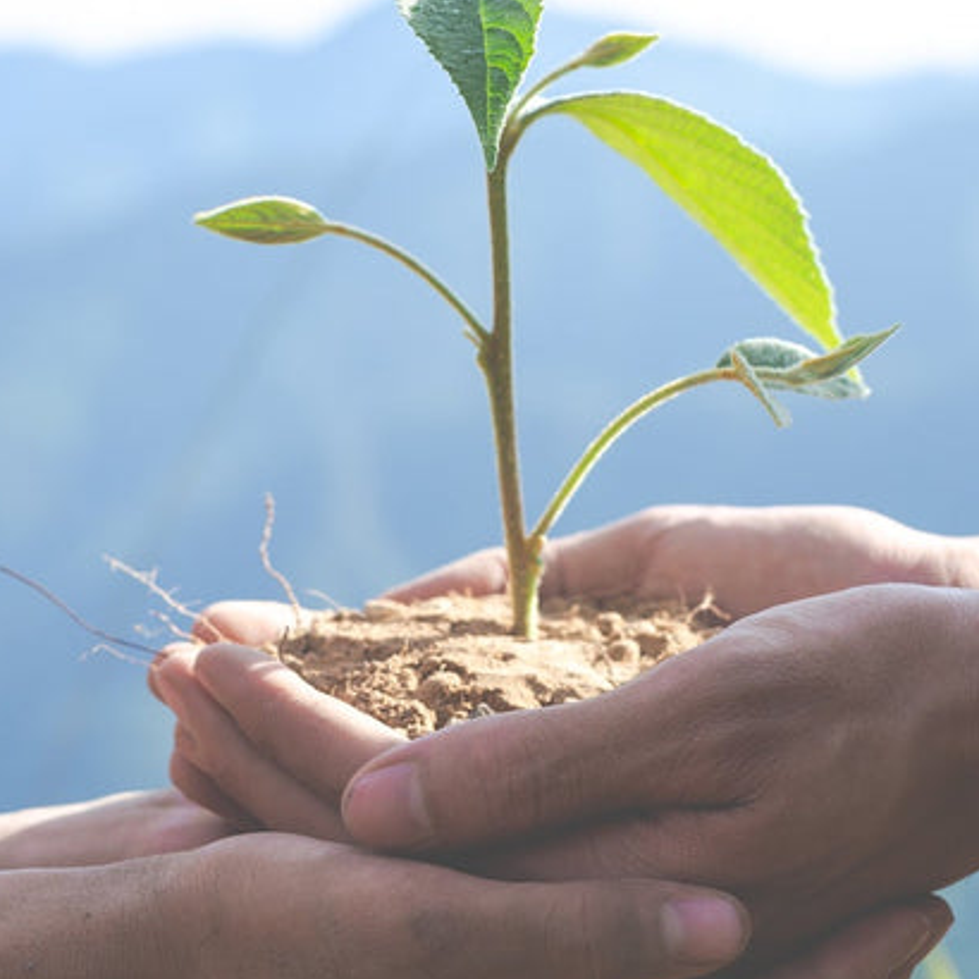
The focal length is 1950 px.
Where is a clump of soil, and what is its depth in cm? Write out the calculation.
Location: (481, 653)
Opposite edges: (287, 665), (722, 622)
Size in pixels = √((722 - 287)² + (665 - 622)²) = 437 px
Actual size ≈ 8.4 cm
Depth = focal length × actual size / size in pixels = 1950 × 8.4 / 437 = 37.5 cm
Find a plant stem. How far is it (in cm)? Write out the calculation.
Location: (509, 416)
Opposite edges: (505, 132), (521, 638)
Size in pixels = √((521 - 505)² + (638 - 132)²) = 506 px
Actual size ≈ 10.2 cm
Depth = focal length × actual size / size in pixels = 1950 × 10.2 / 506 = 39.3 cm
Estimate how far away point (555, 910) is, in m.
0.302
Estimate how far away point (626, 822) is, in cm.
31.9
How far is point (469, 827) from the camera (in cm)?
31.0
